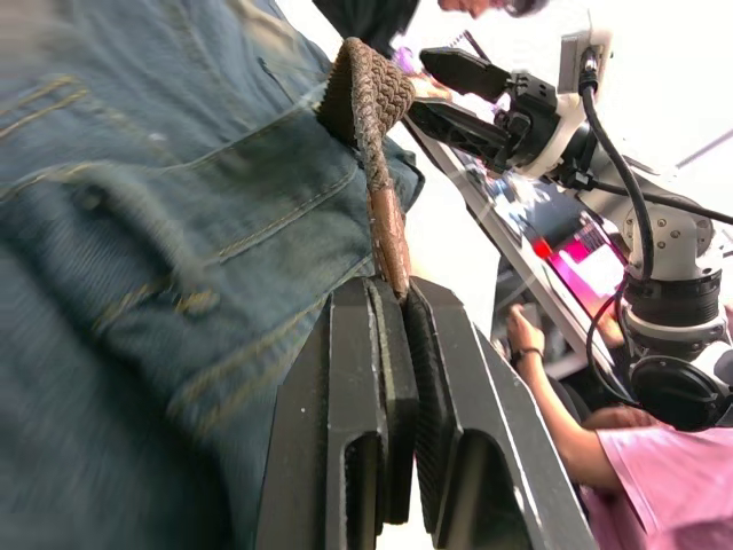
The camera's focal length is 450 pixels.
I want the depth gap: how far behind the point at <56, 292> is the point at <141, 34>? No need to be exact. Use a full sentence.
Behind the point at <56, 292>, at a greater camera distance, sits the point at <141, 34>, by 10 cm.
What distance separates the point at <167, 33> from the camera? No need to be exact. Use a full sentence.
Relative to the camera, the point at <167, 33> sits at a depth of 23 cm.
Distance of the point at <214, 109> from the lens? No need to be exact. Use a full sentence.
The range from the camera to the point at <214, 109> is 23 cm.
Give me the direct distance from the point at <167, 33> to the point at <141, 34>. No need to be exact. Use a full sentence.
As the crow flies, the point at <167, 33> to the point at <141, 34> is 2 cm.
